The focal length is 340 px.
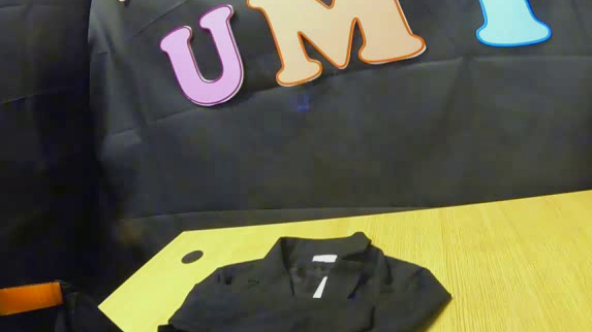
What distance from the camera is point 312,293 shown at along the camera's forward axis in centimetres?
46.4

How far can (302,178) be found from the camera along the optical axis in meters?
0.897

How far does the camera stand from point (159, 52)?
3.177ft

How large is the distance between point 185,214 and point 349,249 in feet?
2.349

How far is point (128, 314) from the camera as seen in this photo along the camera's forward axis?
1.722 ft

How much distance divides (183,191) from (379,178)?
63.9cm

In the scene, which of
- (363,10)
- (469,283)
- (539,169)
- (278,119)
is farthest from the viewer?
(278,119)

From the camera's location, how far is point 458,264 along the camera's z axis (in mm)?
441

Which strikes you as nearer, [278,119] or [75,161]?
[278,119]

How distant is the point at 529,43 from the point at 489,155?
304 millimetres

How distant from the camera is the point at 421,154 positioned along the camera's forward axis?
74.0 centimetres

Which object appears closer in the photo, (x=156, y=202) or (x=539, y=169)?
(x=539, y=169)

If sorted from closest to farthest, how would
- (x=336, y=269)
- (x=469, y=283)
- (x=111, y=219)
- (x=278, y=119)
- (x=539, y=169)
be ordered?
1. (x=469, y=283)
2. (x=336, y=269)
3. (x=539, y=169)
4. (x=278, y=119)
5. (x=111, y=219)

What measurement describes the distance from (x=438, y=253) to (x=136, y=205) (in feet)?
3.615

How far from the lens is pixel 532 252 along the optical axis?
405 mm

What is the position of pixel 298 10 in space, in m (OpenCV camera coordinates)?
(-0.003, -0.430, 0.746)

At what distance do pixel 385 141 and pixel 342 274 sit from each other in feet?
1.349

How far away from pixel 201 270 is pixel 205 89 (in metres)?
0.579

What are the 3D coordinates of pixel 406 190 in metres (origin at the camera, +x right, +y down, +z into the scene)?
(0.262, 0.059, 0.778)

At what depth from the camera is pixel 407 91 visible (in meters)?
0.717

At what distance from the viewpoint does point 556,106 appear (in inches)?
21.88

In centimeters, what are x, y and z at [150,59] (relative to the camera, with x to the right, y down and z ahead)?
(-46.9, -41.5, 99.2)

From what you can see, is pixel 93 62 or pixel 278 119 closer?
pixel 278 119
